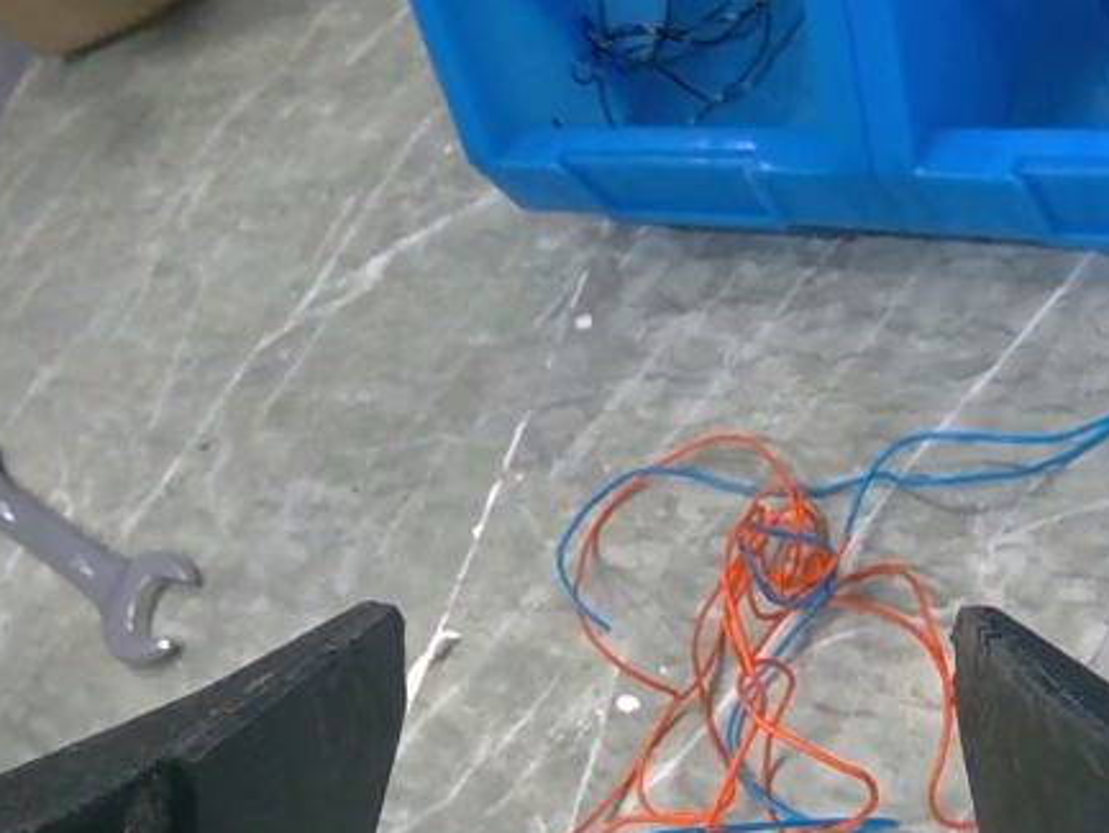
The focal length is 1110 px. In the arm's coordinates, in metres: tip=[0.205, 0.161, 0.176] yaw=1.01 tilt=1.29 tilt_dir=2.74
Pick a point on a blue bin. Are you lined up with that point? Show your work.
Blue bin: at (600, 139)
Going straight down, the gripper lands at: (994, 776)
Error right in the image: about -0.094 m
Error up in the image: about 0.197 m
Image right, in the arm's axes = (cos(yaw), sin(yaw)) = (cos(1.01), sin(1.01)) = (0.532, 0.847)
Image up, in the arm's axes = (-sin(yaw), cos(yaw)) = (-0.847, 0.532)
Move = error right * image right + error up * image up = -0.094 * (0.532, 0.847) + 0.197 * (-0.847, 0.532) = (-0.217, 0.025) m
Target = tip + move = (0.205, 0.161) + (-0.217, 0.025) = (-0.012, 0.186) m
Distance to move = sqrt((-0.217)^2 + 0.025^2) = 0.218 m
Lined up (within 0.02 m)? 0.218 >= 0.02, so no
